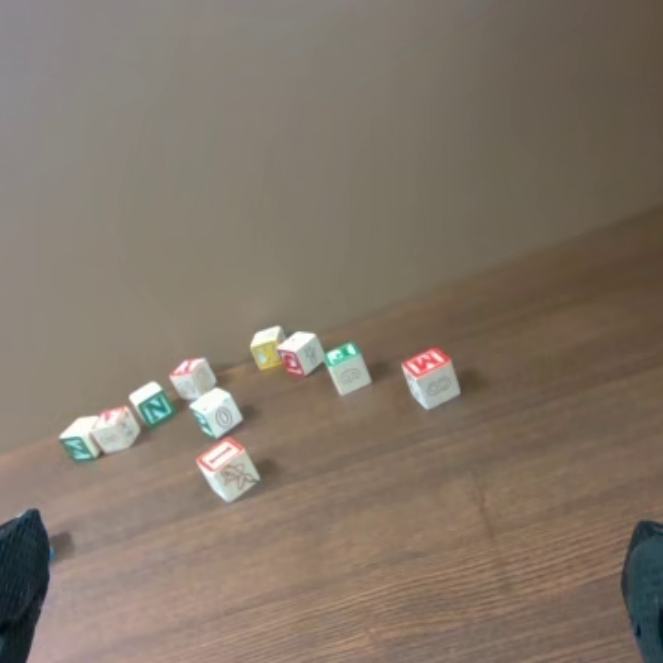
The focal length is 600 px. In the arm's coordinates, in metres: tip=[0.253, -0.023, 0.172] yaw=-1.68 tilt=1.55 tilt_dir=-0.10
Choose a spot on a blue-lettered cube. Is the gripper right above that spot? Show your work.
Blue-lettered cube: pixel (345, 358)
Spot straight below the gripper: below the image
Gap right in the image ≈ -0.056 m
Gap up in the image ≈ 0.379 m
Image right, in the arm's axes = (cos(yaw), sin(yaw)) = (cos(-1.68), sin(-1.68)) = (-0.109, -0.994)
Image up, in the arm's axes = (-sin(yaw), cos(yaw)) = (0.994, -0.109)
Move = gap right × image right + gap up × image up = -0.056 × (-0.109, -0.994) + 0.379 × (0.994, -0.109) = (0.383, 0.014) m
New position = tip + move = (0.253, -0.023) + (0.383, 0.014) = (0.636, -0.009) m
Distance to move = √(0.383² + 0.014²) = 0.383 m
Lined up (within 0.02 m)? 0.383 ≥ 0.02, so no
